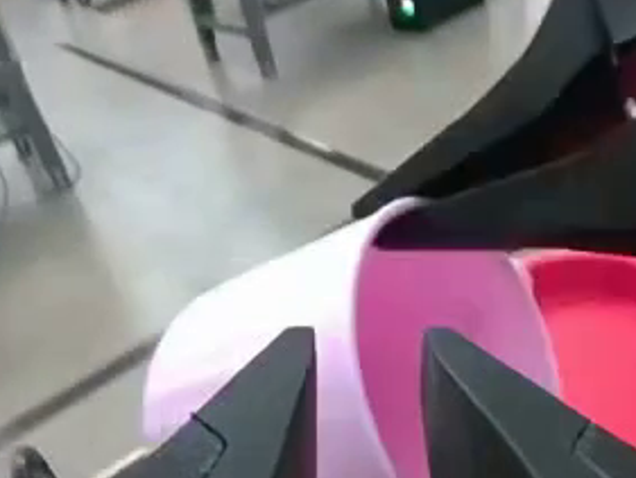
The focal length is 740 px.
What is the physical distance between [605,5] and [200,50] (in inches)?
168.02

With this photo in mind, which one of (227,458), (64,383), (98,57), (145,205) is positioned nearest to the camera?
(227,458)

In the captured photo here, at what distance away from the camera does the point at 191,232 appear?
2496 mm

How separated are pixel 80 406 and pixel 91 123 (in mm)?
2046

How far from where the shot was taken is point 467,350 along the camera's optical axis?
97 millimetres

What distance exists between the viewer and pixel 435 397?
3.75 inches

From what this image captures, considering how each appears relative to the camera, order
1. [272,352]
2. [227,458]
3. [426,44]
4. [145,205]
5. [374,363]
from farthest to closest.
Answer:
1. [426,44]
2. [145,205]
3. [374,363]
4. [272,352]
5. [227,458]

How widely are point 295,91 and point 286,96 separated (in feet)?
0.195

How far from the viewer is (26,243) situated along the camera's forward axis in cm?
265.6

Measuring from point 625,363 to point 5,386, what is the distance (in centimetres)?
188.3

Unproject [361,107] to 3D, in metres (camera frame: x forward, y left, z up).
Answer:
(3.154, -0.183, 0.563)

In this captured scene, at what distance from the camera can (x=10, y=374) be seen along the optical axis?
2013 mm

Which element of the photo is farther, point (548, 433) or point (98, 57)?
point (98, 57)

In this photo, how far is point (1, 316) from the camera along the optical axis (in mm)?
2271

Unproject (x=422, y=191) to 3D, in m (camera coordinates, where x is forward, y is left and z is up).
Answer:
(0.189, -0.027, 0.012)

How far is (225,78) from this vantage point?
12.423 ft

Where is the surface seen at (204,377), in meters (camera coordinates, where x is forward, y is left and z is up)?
(0.193, 0.030, -0.036)

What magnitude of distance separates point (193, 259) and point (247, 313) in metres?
2.191

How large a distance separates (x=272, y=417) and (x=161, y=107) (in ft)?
11.984

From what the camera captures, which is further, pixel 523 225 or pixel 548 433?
pixel 523 225

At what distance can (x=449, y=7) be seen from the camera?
380.5 centimetres

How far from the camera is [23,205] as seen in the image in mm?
2948

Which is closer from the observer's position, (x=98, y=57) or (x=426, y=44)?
(x=426, y=44)
